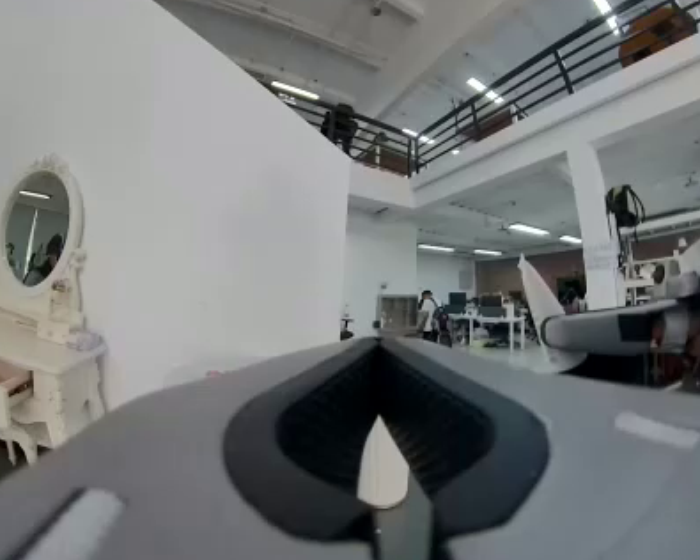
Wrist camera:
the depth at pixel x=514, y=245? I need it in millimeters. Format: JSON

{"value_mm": 5456}

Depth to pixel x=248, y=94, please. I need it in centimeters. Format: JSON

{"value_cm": 127}

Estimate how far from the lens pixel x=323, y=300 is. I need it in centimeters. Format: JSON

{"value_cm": 145}

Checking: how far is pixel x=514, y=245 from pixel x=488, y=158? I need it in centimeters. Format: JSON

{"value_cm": 373}

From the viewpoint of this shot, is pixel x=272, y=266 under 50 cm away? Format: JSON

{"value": false}

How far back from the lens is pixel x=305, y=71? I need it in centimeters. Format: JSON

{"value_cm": 488}

